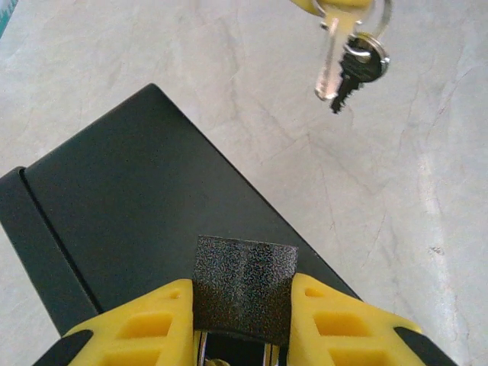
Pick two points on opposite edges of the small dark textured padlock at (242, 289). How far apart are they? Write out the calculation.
True size ≈ 2.6 cm
Endpoints: (237, 337), (248, 241)
Size in the image = √((248 - 237)² + (337 - 241)²) = 97 px
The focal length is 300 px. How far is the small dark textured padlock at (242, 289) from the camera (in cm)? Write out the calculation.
Distance = focal length · true size / size in the image = 300 · 2.6 / 97 = 8.0 cm
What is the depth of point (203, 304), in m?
0.09
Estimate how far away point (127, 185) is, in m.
0.12
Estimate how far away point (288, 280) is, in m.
0.09
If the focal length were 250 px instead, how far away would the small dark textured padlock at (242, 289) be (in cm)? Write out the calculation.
Distance = focal length · true size / size in the image = 250 · 2.6 / 97 = 6.7 cm
